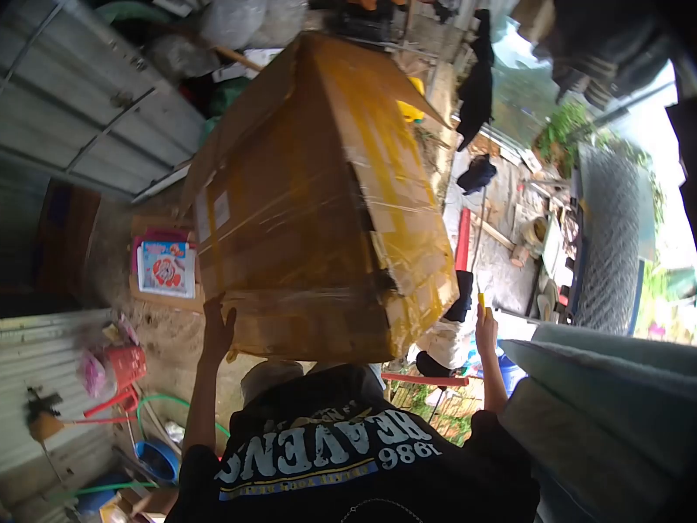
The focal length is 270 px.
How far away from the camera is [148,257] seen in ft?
4.103

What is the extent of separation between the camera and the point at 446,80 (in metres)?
1.503

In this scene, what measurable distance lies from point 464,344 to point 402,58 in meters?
1.687

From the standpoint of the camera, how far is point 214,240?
64.1cm

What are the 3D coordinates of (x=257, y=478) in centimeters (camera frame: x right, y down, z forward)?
(-8.9, 22.8, 20.0)

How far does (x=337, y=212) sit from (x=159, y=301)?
1530 millimetres

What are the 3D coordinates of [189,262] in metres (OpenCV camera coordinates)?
(-0.851, 0.003, 1.257)

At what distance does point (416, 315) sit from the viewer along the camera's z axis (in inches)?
16.78

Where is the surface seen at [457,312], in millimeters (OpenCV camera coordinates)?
(342, 156, 780)

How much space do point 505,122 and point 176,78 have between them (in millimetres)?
2580

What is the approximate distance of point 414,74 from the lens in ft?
4.358

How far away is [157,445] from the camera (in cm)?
124.7

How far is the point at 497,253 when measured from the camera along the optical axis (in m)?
1.661

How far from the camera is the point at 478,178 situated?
2.801 ft

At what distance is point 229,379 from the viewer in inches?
53.55

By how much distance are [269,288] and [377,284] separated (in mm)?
234

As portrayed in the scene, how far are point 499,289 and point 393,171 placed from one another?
1511 mm

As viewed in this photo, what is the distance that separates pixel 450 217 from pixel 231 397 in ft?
5.864
